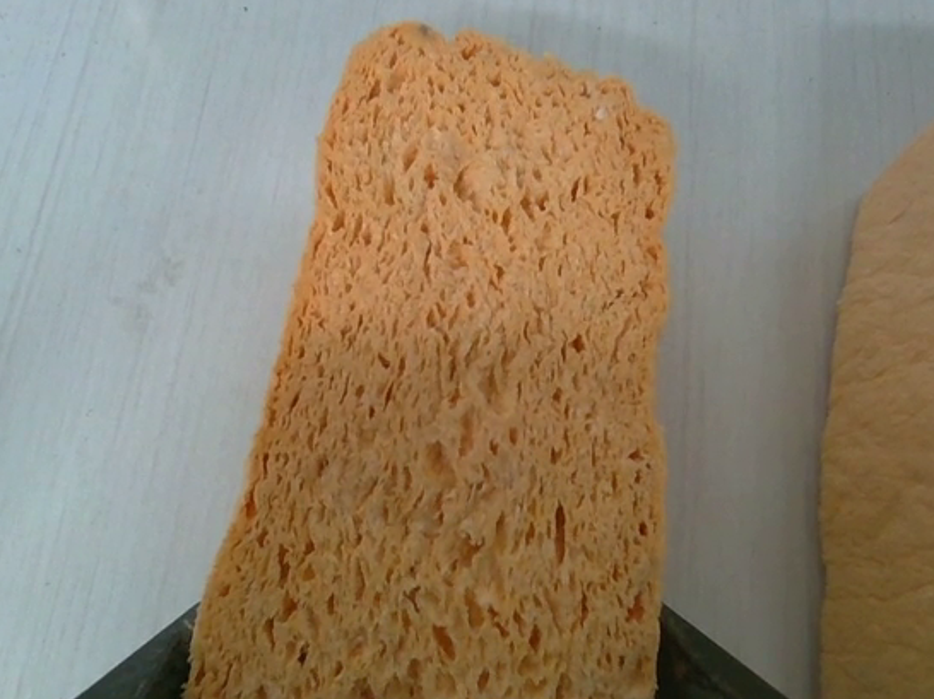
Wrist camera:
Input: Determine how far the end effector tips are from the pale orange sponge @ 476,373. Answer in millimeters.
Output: 40 millimeters
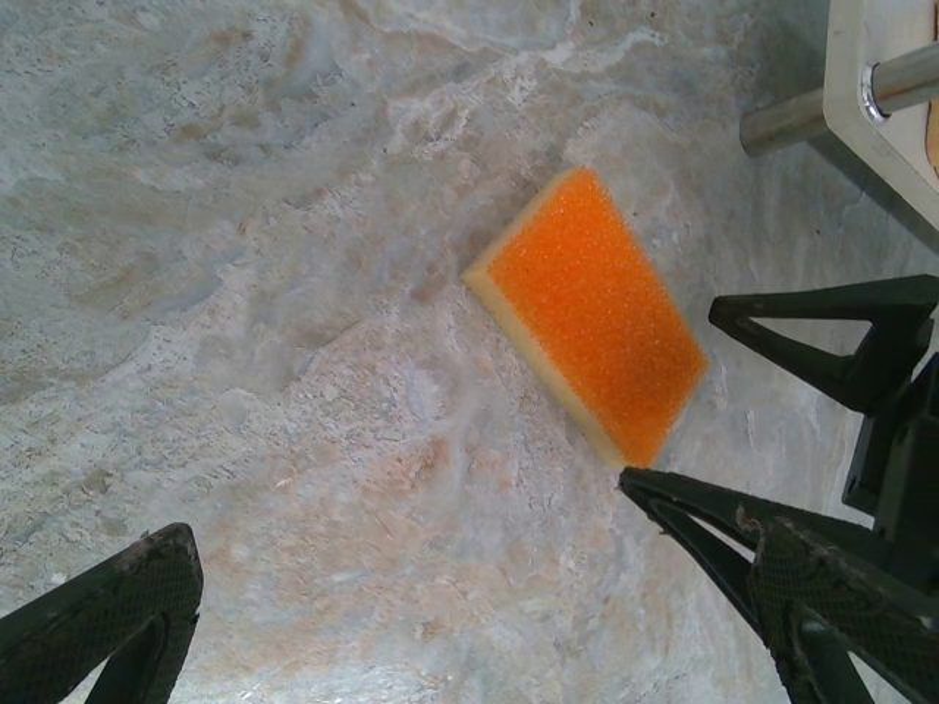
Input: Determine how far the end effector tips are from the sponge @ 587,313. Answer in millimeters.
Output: 150 millimeters
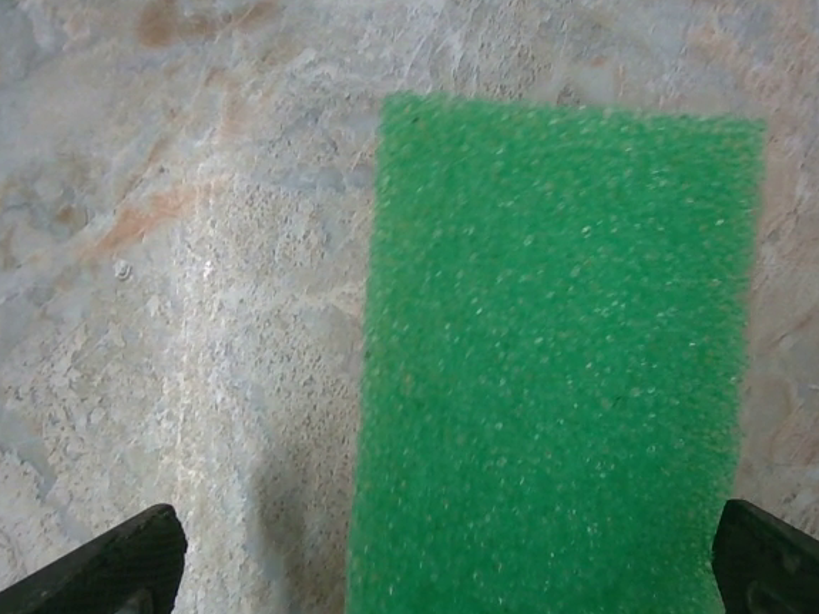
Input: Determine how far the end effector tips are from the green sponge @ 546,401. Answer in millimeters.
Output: 37 millimeters
